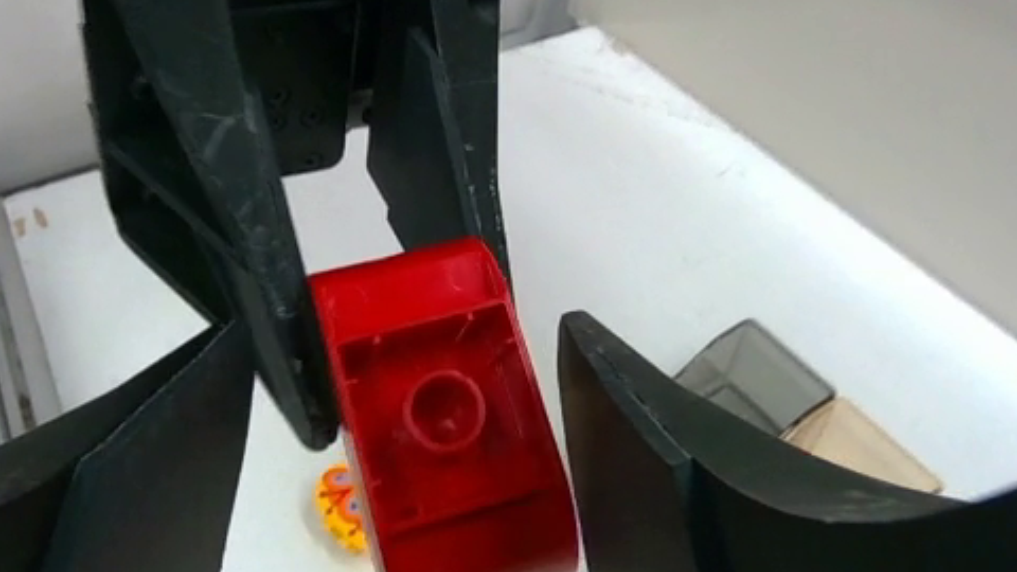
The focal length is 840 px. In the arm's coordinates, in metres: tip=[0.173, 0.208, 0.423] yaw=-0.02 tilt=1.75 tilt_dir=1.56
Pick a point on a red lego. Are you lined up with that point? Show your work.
Red lego: at (441, 433)
Spot straight below the gripper: (405, 332)
Gap right in the picture ≈ 0.007 m
Gap up in the picture ≈ -0.019 m
Picture right, in the arm's axes = (cos(yaw), sin(yaw)) = (cos(-0.02), sin(-0.02)) = (1.000, -0.020)
Picture up, in the arm's axes = (-sin(yaw), cos(yaw)) = (0.020, 1.000)
Move = gap right × picture right + gap up × picture up = 0.007 × (1.000, -0.020) + (-0.019) × (0.020, 1.000) = (0.007, -0.019) m
Goal = tip + move = (0.173, 0.208) + (0.007, -0.019) = (0.180, 0.189) m
Distance to move = √(0.007² + (-0.019)²) = 0.02025 m
Lined up (within 0.02 m)? 0.02025 ≥ 0.02, so no
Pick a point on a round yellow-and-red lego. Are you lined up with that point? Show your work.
Round yellow-and-red lego: at (335, 505)
Spot straight below the gripper: (405, 332)
Gap right in the picture ≈ -0.044 m
Gap up in the picture ≈ 0.190 m (measured parallel to the ground, though from here the point appears below the landing spot)
Picture right, in the arm's axes = (cos(yaw), sin(yaw)) = (cos(-0.02), sin(-0.02)) = (1.000, -0.020)
Picture up, in the arm's axes = (-sin(yaw), cos(yaw)) = (0.020, 1.000)
Move = gap right × picture right + gap up × picture up = -0.044 × (1.000, -0.020) + 0.190 × (0.020, 1.000) = (-0.040, 0.191) m
Goal = tip + move = (0.173, 0.208) + (-0.040, 0.191) = (0.133, 0.399) m
Distance to move = √((-0.040)² + 0.191²) = 0.195 m
Lined up (within 0.02 m)? 0.195 ≥ 0.02, so no
